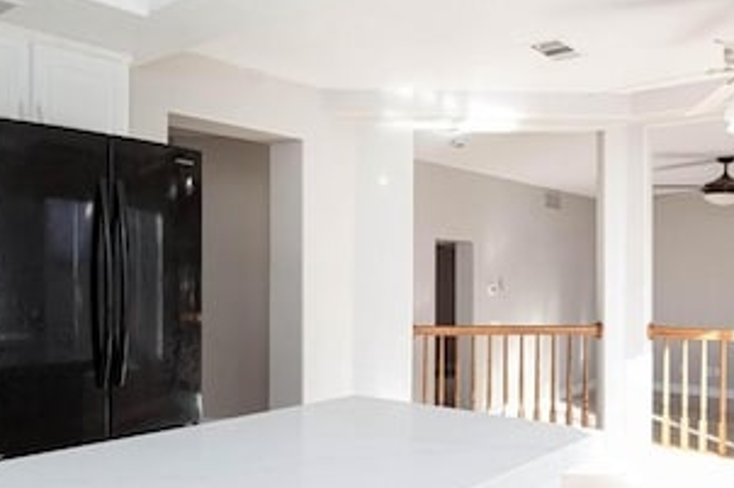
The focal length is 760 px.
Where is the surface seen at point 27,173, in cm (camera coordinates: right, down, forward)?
(-110, -23, 233)

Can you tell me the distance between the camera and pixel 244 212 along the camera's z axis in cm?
539

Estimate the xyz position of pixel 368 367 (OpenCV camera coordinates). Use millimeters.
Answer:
(-18, 800, 4949)

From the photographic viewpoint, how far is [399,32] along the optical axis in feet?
12.4

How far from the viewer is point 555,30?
12.5 ft

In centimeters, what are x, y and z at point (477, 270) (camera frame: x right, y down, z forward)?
(106, 28, 807)

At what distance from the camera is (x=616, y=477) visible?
516 cm

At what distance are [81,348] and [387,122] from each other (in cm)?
302

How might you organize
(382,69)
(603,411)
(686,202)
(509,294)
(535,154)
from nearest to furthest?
(382,69)
(603,411)
(535,154)
(509,294)
(686,202)

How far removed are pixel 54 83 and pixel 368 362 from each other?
277 centimetres

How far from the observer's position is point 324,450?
5.36ft

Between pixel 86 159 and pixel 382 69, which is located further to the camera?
pixel 382 69

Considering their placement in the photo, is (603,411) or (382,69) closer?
(382,69)

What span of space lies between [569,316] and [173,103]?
24.6 feet

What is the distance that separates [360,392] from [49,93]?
2790mm

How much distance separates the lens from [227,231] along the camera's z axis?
5.38 m

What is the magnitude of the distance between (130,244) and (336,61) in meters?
1.95

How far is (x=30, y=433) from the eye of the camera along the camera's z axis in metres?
2.29

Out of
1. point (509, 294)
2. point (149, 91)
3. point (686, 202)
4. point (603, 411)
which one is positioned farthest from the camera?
point (686, 202)

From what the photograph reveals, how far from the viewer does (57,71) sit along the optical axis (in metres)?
2.92

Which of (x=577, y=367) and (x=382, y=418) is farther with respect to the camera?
(x=577, y=367)

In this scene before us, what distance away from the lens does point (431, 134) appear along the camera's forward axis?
5.74 m

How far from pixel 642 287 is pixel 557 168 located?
284cm
